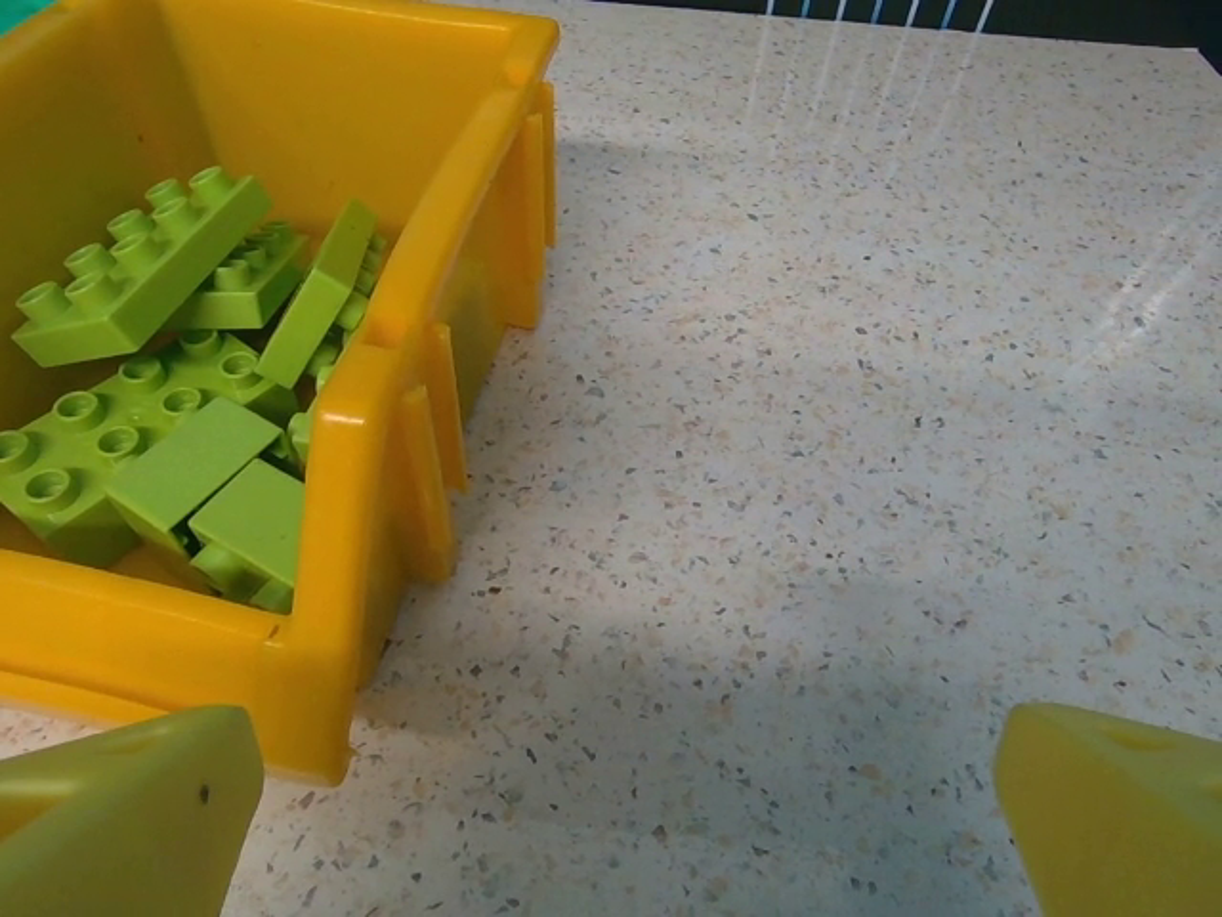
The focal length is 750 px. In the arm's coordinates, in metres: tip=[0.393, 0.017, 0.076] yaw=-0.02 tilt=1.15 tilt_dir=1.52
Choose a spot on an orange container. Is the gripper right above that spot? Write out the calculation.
Orange container: pixel (409, 109)
Where the gripper would land: (602, 862)
Offset right in the image ≈ -0.060 m
Offset up in the image ≈ 0.180 m
Image right, in the arm's axes = (cos(yaw), sin(yaw)) = (cos(-0.02), sin(-0.02)) = (1.000, -0.020)
Image up, in the arm's axes = (-sin(yaw), cos(yaw)) = (0.020, 1.000)
Move = offset right × image right + offset up × image up = -0.060 × (1.000, -0.020) + 0.180 × (0.020, 1.000) = (-0.056, 0.181) m
Goal = tip + move = (0.393, 0.017) + (-0.056, 0.181) = (0.337, 0.198) m
Distance to move = √((-0.056)² + 0.181²) = 0.189 m
Lined up (within 0.02 m)? 0.189 ≥ 0.02, so no
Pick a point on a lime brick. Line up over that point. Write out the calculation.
Lime brick: pixel (138, 281)
Where the gripper would land: (602, 862)
Offset right in the image ≈ -0.107 m
Offset up in the image ≈ 0.105 m
Image right, in the arm's axes = (cos(yaw), sin(yaw)) = (cos(-0.02), sin(-0.02)) = (1.000, -0.020)
Image up, in the arm's axes = (-sin(yaw), cos(yaw)) = (0.020, 1.000)
Move = offset right × image right + offset up × image up = -0.107 × (1.000, -0.020) + 0.105 × (0.020, 1.000) = (-0.105, 0.107) m
Goal = tip + move = (0.393, 0.017) + (-0.105, 0.107) = (0.288, 0.124) m
Distance to move = √((-0.105)² + 0.107²) = 0.150 m
Lined up to begin with (within 0.02 m)? 0.150 ≥ 0.02, so no
